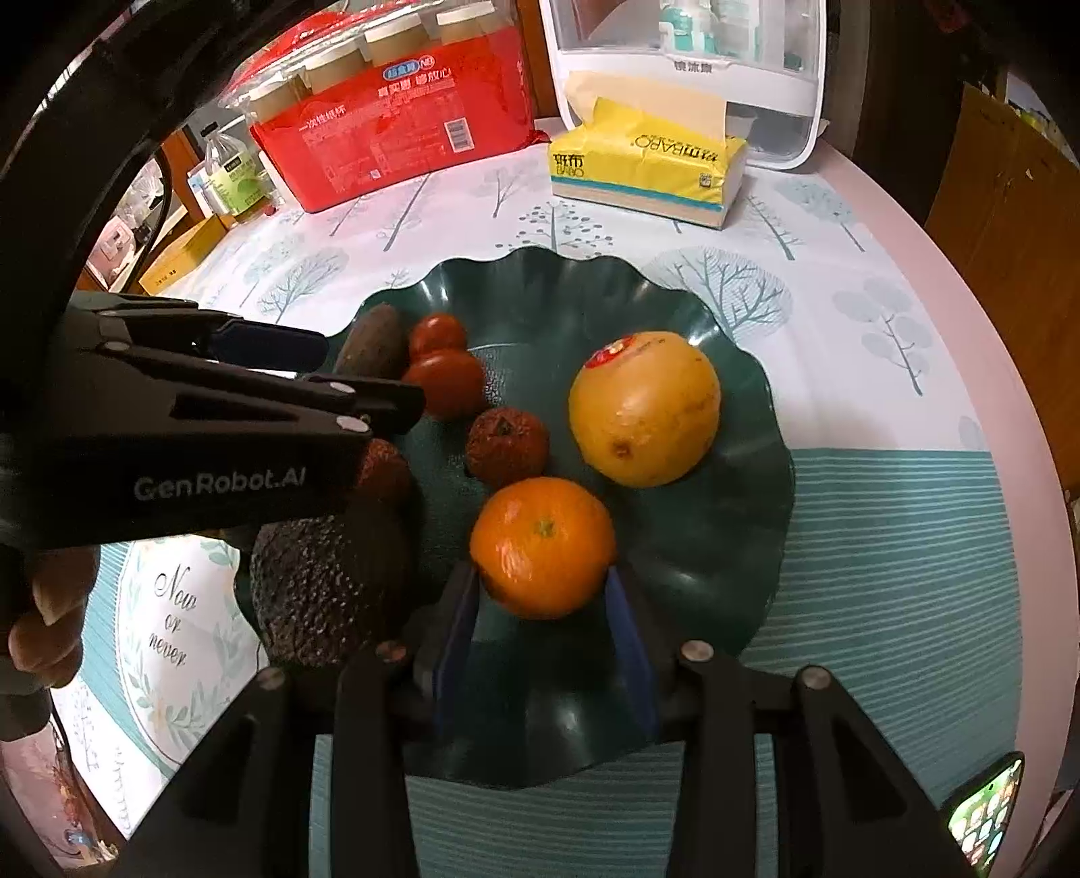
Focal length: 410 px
Operator: If the rough avocado is to end up where the mandarin located at 544,548 is now, must it go right or left in the camera view?
(A) left
(B) right
Robot: B
Operator: If the rough avocado and the mandarin located at 544,548 traded places, would the mandarin located at 544,548 end up to the left or right of the rough avocado?
(A) right
(B) left
Robot: B
